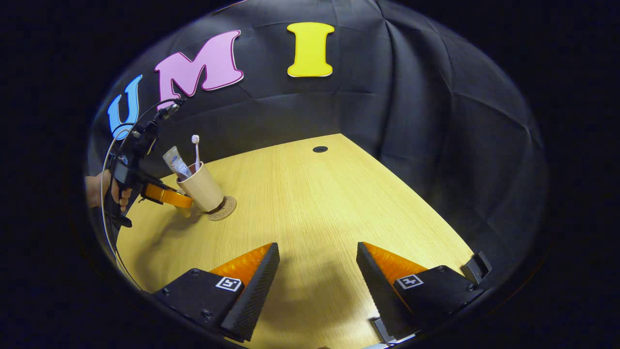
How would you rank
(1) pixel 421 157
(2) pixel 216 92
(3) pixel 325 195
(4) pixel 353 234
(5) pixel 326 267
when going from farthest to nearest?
(1) pixel 421 157 → (2) pixel 216 92 → (3) pixel 325 195 → (4) pixel 353 234 → (5) pixel 326 267

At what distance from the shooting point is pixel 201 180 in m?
0.274

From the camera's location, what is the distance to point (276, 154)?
1.824ft

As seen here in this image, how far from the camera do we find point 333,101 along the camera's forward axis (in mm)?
552

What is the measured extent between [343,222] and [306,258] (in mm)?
103

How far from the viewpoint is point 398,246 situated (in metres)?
0.209

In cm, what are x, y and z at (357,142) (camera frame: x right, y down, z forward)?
(21.7, -19.3, 68.5)

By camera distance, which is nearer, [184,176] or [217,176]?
[184,176]

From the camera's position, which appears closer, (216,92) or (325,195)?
(325,195)

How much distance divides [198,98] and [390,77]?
756 mm

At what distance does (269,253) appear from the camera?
121 mm

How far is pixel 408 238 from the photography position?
0.217 metres

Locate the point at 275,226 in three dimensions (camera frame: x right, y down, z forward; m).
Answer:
(-0.070, 0.105, 0.287)

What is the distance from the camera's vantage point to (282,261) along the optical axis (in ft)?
0.719

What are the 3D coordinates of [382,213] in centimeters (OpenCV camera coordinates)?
(14.2, 7.7, 28.1)

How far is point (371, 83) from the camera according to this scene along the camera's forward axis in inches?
19.88

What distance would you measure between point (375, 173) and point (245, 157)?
0.475 metres

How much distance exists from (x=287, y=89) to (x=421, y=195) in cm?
73.8

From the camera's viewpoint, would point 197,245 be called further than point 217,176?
No

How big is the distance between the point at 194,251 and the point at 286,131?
56.3cm

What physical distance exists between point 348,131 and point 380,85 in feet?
0.953

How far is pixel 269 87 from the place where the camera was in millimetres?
451

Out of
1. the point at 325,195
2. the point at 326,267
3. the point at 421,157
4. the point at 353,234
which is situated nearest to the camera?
the point at 326,267
